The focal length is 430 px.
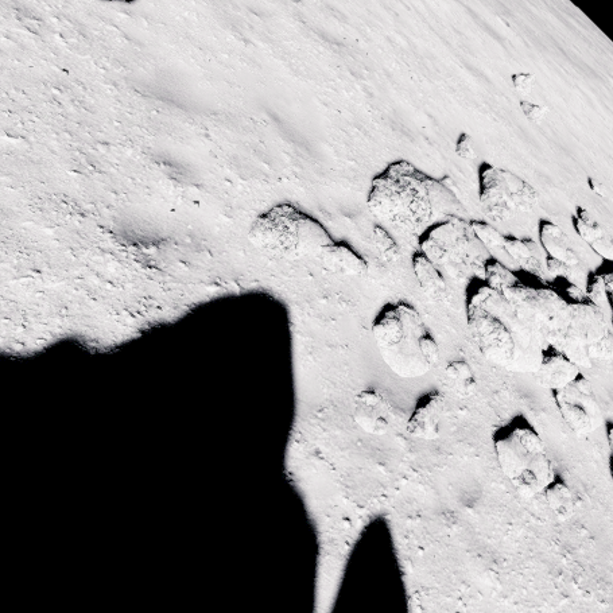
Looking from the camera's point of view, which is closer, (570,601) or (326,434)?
(326,434)

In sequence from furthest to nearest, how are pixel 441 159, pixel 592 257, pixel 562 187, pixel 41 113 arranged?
pixel 562 187 → pixel 592 257 → pixel 441 159 → pixel 41 113

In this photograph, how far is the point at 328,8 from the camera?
8.98 m

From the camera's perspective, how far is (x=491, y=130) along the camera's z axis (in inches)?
383

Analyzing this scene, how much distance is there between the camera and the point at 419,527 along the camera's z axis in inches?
178

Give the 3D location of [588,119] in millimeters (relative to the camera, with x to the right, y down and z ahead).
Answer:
(8809, -5816, 12923)

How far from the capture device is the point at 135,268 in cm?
452

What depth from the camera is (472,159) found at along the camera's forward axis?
8749 mm

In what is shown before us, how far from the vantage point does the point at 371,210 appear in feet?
21.4

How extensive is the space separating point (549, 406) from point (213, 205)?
5714 millimetres

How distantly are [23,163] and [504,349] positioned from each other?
6.14 meters

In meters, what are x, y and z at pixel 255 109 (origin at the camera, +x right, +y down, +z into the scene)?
(-0.69, -2.81, 6.48)

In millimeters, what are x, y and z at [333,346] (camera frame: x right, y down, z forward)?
(344, 493, 5113)

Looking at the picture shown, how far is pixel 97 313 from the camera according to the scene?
416 cm

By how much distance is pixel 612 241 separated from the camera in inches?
370

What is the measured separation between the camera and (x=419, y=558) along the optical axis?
4346 mm

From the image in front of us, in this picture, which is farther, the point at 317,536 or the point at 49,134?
the point at 49,134

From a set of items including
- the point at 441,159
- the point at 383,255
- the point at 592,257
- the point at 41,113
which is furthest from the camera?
the point at 592,257

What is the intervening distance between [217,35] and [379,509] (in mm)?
7050

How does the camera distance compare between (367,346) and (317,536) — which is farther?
(367,346)

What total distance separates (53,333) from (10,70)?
9.95 feet

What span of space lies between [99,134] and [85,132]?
128mm

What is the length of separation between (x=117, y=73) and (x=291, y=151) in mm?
2274
